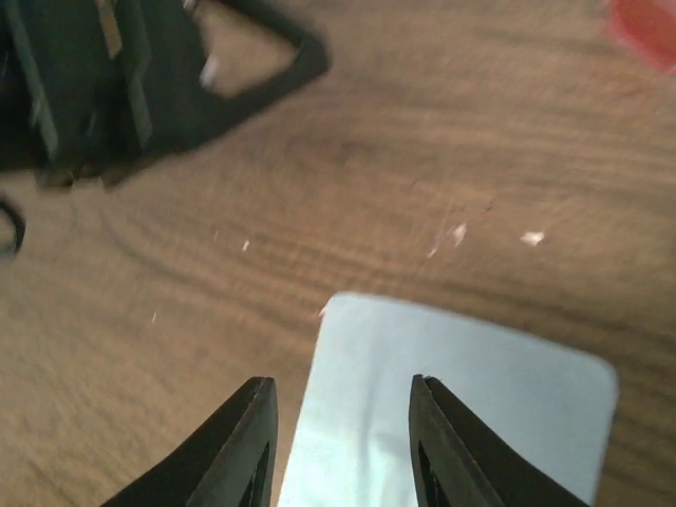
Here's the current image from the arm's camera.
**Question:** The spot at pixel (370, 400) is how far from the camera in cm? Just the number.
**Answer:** 20.3

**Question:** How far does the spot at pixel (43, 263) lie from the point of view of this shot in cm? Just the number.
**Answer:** 29.8

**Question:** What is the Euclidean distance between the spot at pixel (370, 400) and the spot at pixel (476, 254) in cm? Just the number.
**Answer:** 9.3

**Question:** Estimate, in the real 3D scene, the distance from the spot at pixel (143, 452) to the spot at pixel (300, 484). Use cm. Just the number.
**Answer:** 9.3

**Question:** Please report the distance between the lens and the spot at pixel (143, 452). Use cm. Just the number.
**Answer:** 22.4

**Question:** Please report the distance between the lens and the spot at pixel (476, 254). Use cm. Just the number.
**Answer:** 21.6

